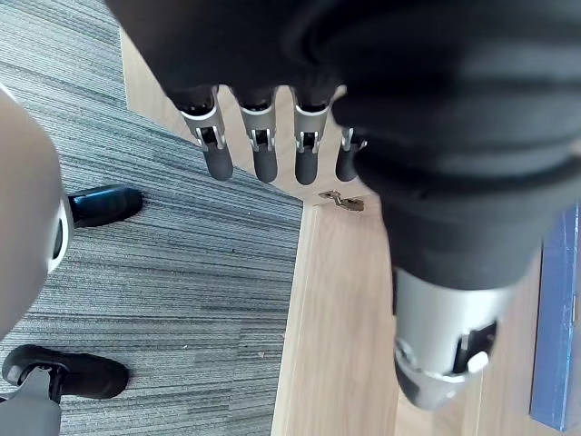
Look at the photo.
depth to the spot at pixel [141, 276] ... 54.3 cm
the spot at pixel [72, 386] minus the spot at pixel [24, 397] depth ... 9.5 cm
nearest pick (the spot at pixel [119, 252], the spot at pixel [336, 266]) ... the spot at pixel [119, 252]
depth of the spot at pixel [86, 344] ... 49.7 cm
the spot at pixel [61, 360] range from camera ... 46.4 cm
